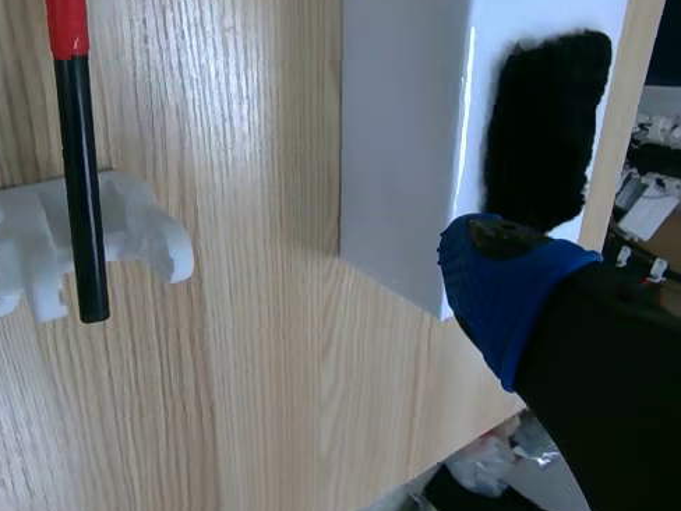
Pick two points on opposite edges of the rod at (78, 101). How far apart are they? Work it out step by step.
Real size ≈ 1.1 cm
Opposite edges: (57, 103), (90, 100)
Apparent size = √((90 - 57)² + (103 - 100)²) = 33 px
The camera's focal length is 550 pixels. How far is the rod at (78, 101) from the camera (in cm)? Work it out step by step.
Depth = focal length · real size / apparent size = 550 · 1.1 / 33 = 18.3 cm
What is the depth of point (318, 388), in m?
0.346
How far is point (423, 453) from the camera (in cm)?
44.1
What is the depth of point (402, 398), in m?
0.397
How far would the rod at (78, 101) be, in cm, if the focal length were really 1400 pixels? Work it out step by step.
Depth = focal length · real size / apparent size = 1400 · 1.1 / 33 = 46.7 cm
